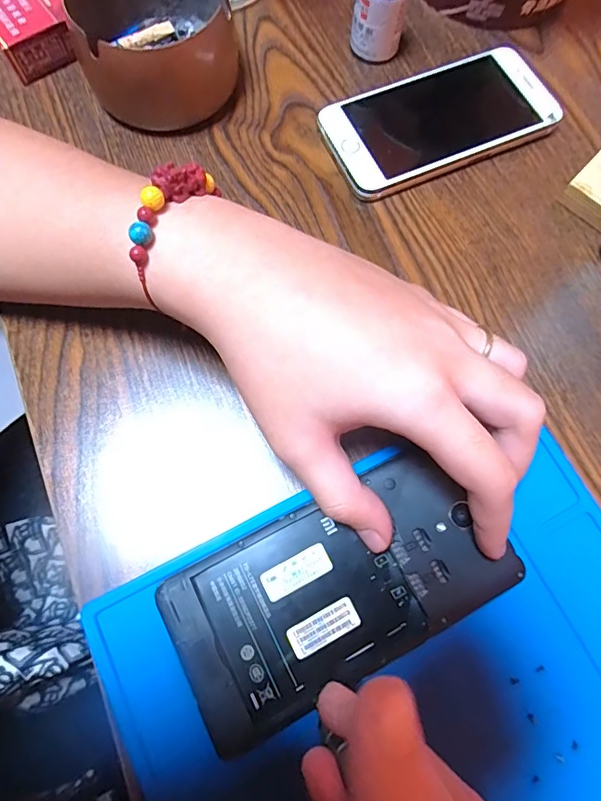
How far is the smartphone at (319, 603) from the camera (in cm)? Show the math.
Edge pixels: (185, 675), (467, 503)
Real size across the line of sight ≈ 14.3 cm
Apparent size = √((467 − 185)² + (675 − 503)²) = 330 px
Focal length ≈ 470 px
Distance from the camera = focal length × real size / apparent size = 470 × 14.3 / 330 = 20.4 cm
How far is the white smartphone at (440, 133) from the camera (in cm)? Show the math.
Edge pixels: (333, 157), (540, 78)
Real size across the line of sight ≈ 13.2 cm
Apparent size = √((540 − 333)² + (157 − 78)²) = 222 px
Distance from the camera = focal length × real size / apparent size = 470 × 13.2 / 222 = 27.9 cm
